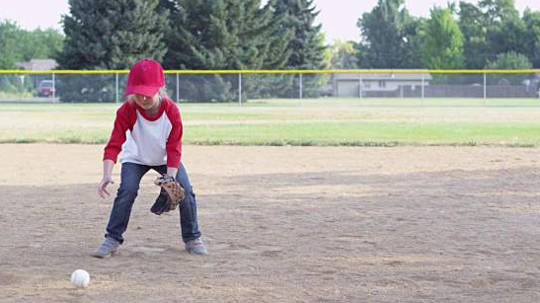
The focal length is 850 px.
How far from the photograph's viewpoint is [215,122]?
24.0 meters

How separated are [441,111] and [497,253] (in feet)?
86.2

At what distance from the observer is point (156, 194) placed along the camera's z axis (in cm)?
890

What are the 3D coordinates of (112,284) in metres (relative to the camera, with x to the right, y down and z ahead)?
(-0.90, 0.76, 4.84)

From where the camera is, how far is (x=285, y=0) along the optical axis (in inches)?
2639

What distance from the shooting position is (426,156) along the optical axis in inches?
544

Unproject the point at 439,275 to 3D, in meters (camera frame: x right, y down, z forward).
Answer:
(1.00, 0.73, 5.00)

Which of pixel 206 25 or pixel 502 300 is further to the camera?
pixel 206 25

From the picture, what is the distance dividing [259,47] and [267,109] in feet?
68.6

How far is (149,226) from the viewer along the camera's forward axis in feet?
22.8

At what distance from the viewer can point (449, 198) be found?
28.3ft

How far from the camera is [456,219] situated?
7.23 metres

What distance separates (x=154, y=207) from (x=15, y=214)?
239 centimetres

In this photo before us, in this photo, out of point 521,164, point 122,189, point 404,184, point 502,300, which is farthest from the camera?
point 521,164

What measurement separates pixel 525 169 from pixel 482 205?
12.8 feet

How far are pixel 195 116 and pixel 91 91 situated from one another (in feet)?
24.0

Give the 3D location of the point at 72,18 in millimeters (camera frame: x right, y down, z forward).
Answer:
(-10815, -7302, 46735)

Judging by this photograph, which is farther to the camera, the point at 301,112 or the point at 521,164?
the point at 301,112

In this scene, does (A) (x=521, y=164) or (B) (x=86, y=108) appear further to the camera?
(B) (x=86, y=108)

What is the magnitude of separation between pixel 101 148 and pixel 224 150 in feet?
7.55

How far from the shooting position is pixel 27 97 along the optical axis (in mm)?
34818

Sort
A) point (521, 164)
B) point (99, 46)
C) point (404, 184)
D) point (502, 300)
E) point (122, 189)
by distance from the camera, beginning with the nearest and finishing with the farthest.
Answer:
point (502, 300) → point (122, 189) → point (404, 184) → point (521, 164) → point (99, 46)

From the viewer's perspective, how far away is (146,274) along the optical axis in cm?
508
